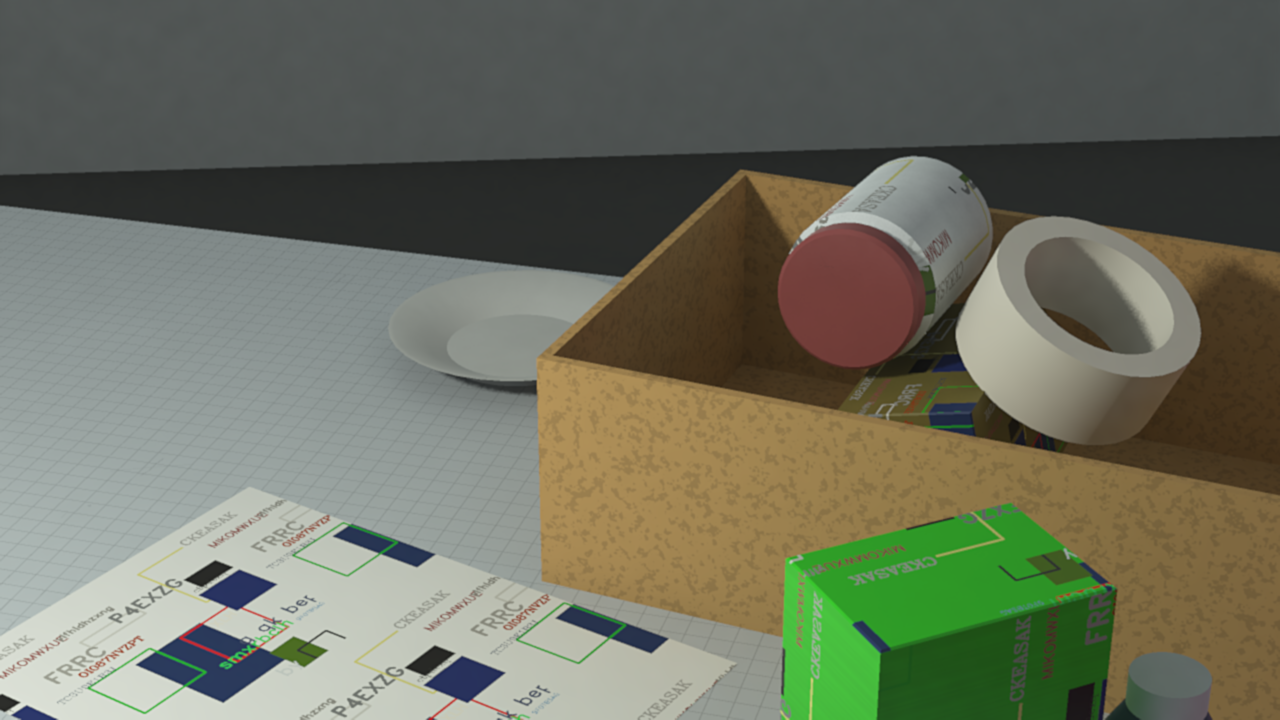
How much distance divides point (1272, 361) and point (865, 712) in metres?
0.49

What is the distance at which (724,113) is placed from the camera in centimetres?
357.6

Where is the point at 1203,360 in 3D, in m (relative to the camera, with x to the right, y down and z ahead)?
(0.296, 0.000, 1.162)

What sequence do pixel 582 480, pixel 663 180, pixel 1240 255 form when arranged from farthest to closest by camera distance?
pixel 663 180, pixel 1240 255, pixel 582 480

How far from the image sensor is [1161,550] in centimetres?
93.0

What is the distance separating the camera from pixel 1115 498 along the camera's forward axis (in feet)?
3.05

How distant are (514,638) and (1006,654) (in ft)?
1.08

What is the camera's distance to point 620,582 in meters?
1.05

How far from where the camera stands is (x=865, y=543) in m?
0.79

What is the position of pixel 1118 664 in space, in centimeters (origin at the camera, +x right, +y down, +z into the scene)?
(20.7, 13.2, 96.1)

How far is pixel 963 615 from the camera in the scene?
74.8cm

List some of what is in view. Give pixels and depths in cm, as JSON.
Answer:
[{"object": "plate", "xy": [492, 322], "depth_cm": 132.6}]

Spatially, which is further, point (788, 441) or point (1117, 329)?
point (1117, 329)

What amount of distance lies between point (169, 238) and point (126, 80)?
2.11 metres

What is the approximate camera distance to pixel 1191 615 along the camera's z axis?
36.87 inches

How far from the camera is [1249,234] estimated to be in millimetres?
3298

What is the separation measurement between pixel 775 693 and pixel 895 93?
268.7 cm

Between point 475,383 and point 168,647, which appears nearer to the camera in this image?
point 168,647
